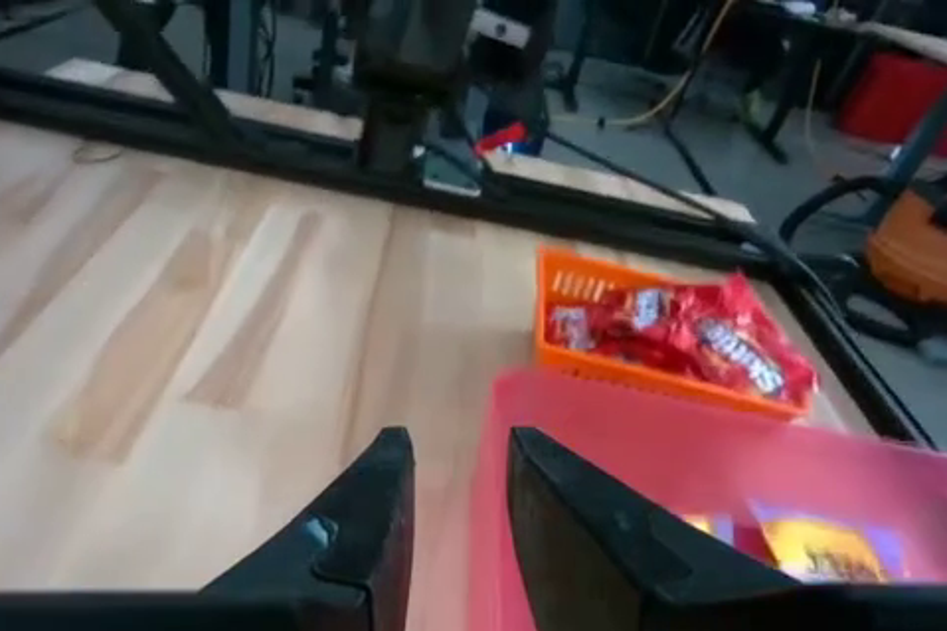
Test item: indicate whether the orange basket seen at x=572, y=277 is located left or right of the gripper.

right

what's the forward distance to the orange basket from the fingertips along the gripper's pointing direction
(in centimeters) Roughly is fine. Number only.

31

